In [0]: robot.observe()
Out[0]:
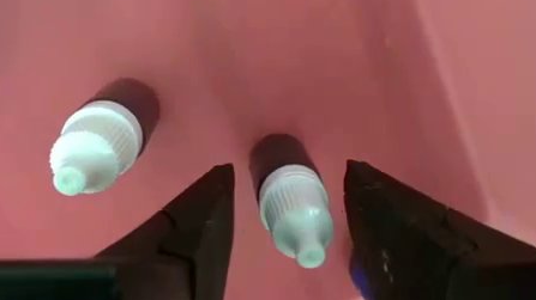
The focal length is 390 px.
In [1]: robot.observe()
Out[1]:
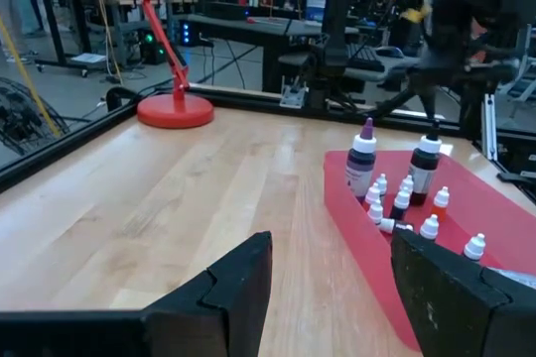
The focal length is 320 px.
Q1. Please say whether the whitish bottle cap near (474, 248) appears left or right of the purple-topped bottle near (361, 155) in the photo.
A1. right

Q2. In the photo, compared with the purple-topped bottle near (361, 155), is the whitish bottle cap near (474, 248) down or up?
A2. down

